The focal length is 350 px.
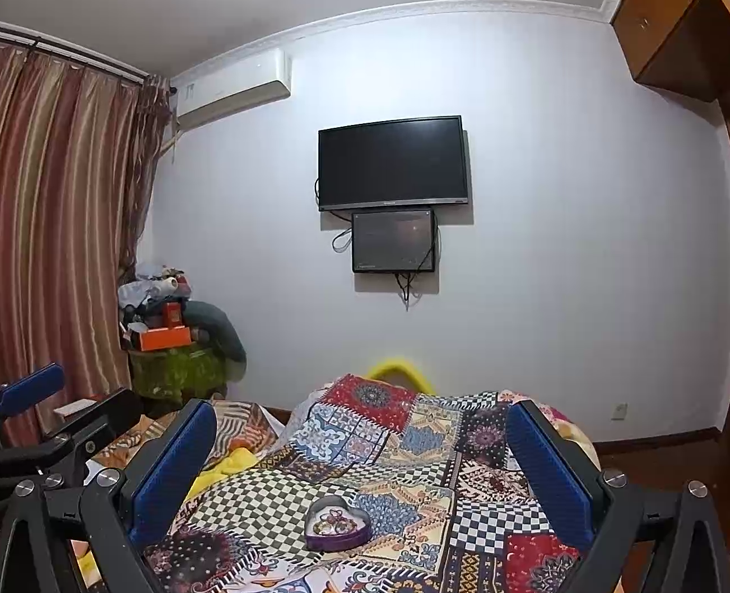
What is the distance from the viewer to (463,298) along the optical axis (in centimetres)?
157.8

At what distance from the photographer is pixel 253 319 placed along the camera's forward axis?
189.1 cm

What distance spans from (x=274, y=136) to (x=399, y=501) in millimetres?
1885

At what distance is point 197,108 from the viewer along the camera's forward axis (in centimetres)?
178.7

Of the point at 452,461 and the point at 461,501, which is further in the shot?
the point at 452,461

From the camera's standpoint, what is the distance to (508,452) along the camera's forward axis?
72.7 centimetres

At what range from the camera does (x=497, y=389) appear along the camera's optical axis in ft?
5.122

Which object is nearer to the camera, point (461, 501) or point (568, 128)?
point (461, 501)

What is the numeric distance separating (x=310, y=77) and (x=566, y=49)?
1.475 m

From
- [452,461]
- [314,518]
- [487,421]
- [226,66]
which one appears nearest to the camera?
[314,518]

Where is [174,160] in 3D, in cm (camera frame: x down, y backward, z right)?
(-95.8, -200.9, -130.9)

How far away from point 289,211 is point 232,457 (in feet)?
4.391

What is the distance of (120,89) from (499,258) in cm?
261.6

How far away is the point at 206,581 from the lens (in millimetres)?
289

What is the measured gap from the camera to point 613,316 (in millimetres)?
1369

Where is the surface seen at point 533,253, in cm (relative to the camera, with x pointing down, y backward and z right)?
(-20.5, -146.8, 77.8)

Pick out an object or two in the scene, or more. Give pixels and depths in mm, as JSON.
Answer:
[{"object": "quilt-covered bed", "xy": [425, 570], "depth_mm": 327}]

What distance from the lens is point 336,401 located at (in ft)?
2.987
